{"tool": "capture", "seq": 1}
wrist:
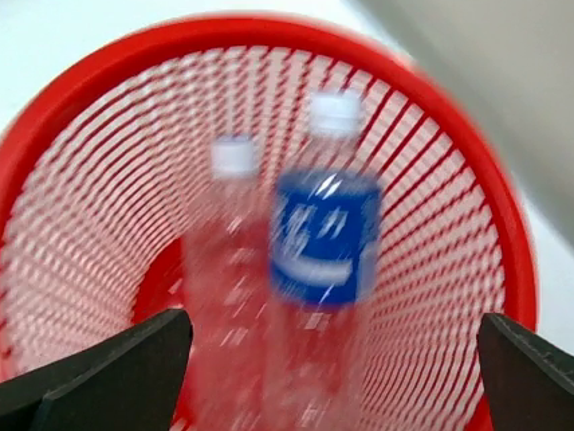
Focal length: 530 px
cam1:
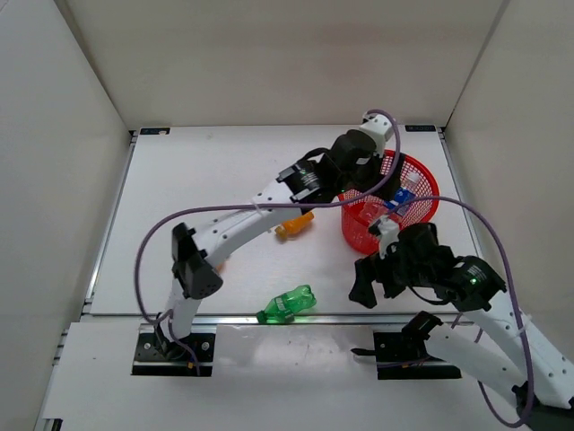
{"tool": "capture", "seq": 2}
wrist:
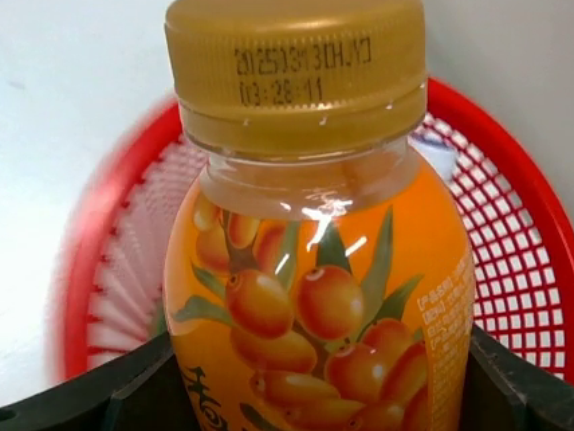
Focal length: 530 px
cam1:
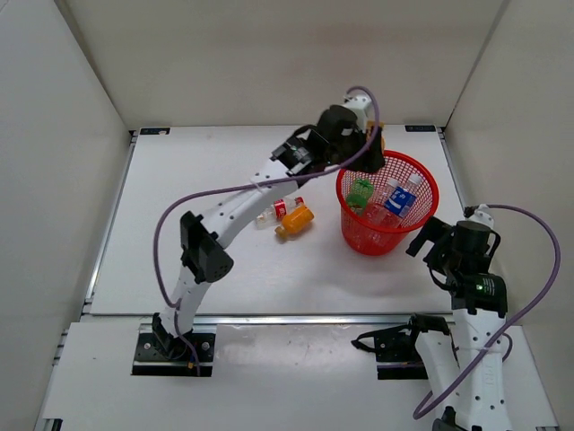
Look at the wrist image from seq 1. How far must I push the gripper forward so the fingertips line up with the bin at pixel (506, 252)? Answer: 4.1 inches.
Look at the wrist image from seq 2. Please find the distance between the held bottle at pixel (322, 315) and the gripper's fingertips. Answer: 2.7 inches.
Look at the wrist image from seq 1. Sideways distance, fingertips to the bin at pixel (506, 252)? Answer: Right by 3.5 inches.
